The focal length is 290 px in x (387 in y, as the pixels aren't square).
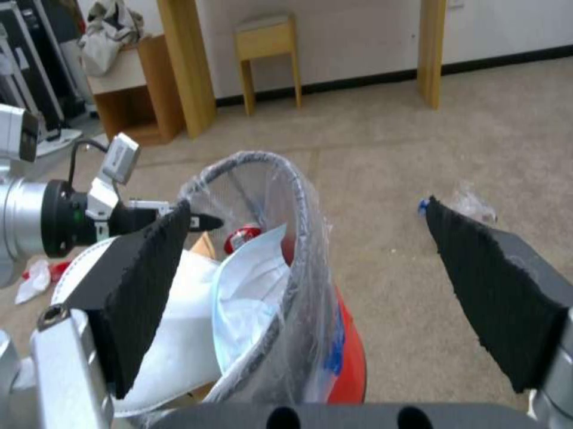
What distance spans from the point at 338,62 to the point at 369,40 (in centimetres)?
20.7

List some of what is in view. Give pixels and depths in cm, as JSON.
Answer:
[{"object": "bin", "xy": [298, 196], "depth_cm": 26.6}, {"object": "white-and-red scrap", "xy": [35, 276], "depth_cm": 93.4}]

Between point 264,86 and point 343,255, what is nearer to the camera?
point 343,255

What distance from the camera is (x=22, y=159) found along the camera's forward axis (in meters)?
0.312

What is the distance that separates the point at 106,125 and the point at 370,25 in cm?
166.6

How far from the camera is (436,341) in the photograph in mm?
599

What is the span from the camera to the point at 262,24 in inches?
64.67

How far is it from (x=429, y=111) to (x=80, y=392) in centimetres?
160.0

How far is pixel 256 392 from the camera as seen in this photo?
0.204m

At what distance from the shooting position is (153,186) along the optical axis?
4.435ft

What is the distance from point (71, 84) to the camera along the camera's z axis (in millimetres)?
2629

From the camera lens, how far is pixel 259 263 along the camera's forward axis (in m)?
0.308

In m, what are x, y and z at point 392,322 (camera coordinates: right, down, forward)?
(0.235, 0.176, 0.649)

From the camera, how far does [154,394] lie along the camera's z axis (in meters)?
0.255

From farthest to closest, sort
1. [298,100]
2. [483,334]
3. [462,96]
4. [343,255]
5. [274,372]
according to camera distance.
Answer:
[298,100] > [462,96] > [343,255] > [274,372] > [483,334]

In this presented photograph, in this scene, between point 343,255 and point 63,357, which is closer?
point 63,357

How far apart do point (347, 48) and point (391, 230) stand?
1273 millimetres

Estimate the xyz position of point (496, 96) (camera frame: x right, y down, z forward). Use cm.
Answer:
(102.4, -44.5, 141.2)
